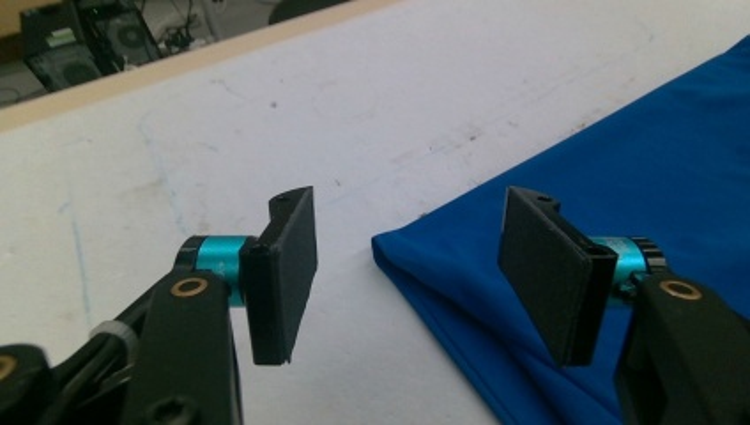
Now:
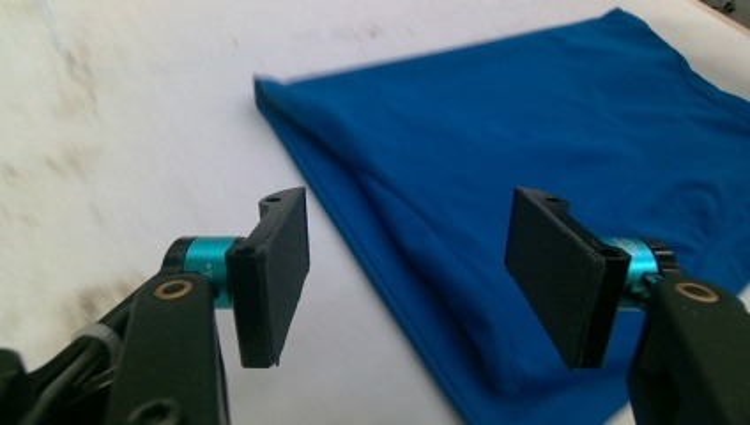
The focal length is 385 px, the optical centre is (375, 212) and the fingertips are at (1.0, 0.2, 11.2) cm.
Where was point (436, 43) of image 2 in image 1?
[543, 132]
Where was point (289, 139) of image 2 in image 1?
[419, 302]
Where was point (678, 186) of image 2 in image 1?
out of view
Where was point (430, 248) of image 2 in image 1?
out of view
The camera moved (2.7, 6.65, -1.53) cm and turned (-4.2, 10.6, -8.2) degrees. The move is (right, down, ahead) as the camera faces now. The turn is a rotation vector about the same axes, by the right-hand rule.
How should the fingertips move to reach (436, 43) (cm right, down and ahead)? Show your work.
Match in image 1: (543, 132)
Lens distortion: small
Without the rotation = (543, 132) rotated by (4.2, -10.6, 8.2) degrees = (477, 127)
Shift in y = 127 − 43 = 84 px
Pixels from centre = 127 − 212 = -85 px
Depth = (focal length × move down − pixels from centre × move ahead) / shift = (385 × 6.65 − (-85) × (-1.53)) / 84 = (2560.25 − 130.05) / 84 = 2430.2 / 84 = 28.9 cm
Right of the camera = (x − centre x) × depth / focal length = (436 − 375) × 28.9 / 385 = 4.6 cm
Down from the camera = (y − centre y) × depth / focal length = (43 − 212) × 28.9 / 385 = -12.7 cm
From the fingertips = (right, down, depth) − fingertips = (4.6, -12.7, 28.9) − (1.0, 0.2, 11.2) = (3.6, -12.9, 17.7) cm
If I closed now, would that point be between the fingertips? no
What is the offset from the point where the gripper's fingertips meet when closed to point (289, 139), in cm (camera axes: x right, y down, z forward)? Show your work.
Match in image 1: (419, 302)
Lens distortion: small
Without the rotation = (419, 302) rotated by (4.2, -10.6, 8.2) degrees = (337, 273)
Shift in y = 273 − 139 = 134 px
Pixels from centre = 273 − 212 = 61 px
Depth = (focal length × move down − pixels from centre × move ahead) / shift = (385 × 6.65 − 61 × (-1.53)) / 134 = (2560.25 − (-93.33)) / 134 = 2653.58 / 134 = 19.8 cm
Right of the camera = (x − centre x) × depth / focal length = (289 − 375) × 19.8 / 385 = -4.4 cm
Down from the camera = (y − centre y) × depth / focal length = (139 − 212) × 19.8 / 385 = -3.8 cm
From the fingertips = (right, down, depth) − fingertips = (-4.4, -3.8, 19.8) − (1.0, 0.2, 11.2) = (-5.4, -4.0, 8.6) cm
If I closed now, would that point be between the fingertips? no
